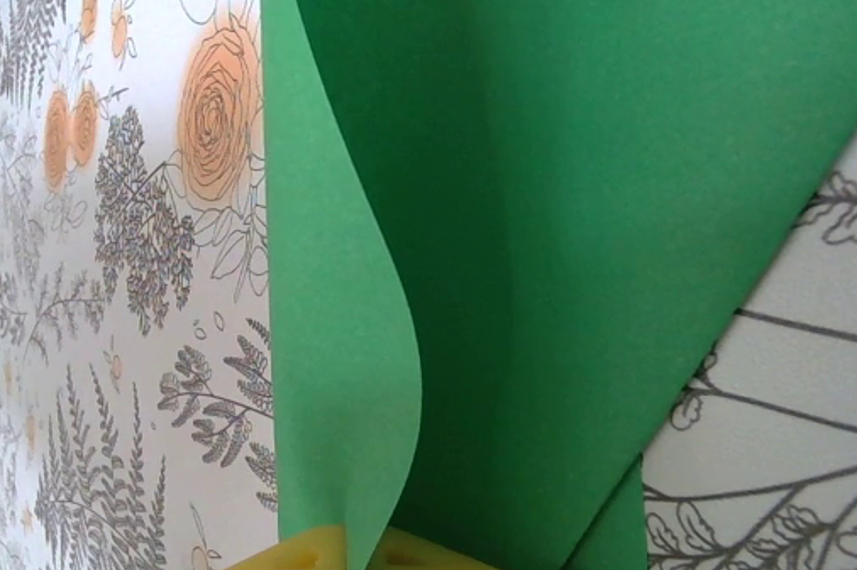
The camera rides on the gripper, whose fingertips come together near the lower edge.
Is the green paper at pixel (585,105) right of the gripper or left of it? Going by the photo, right.
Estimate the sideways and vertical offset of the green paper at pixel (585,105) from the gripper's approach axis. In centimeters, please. You'd move 2.6 centimeters right and 6.1 centimeters up.
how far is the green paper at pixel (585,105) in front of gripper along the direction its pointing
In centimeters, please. Something like 0.6 centimeters.
